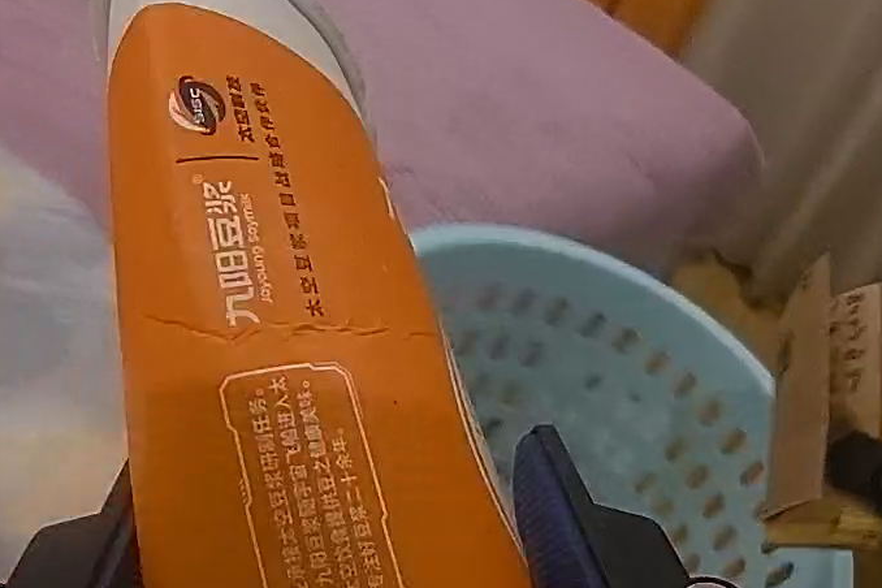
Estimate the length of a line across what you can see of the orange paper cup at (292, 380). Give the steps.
True size ≈ 4.6 cm
Opposite edges: (126, 425), (444, 339)
Apparent size = √((444 - 126)² + (425 - 339)²) = 329 px
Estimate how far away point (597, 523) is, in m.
0.092
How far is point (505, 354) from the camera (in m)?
0.419
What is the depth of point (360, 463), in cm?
9.6
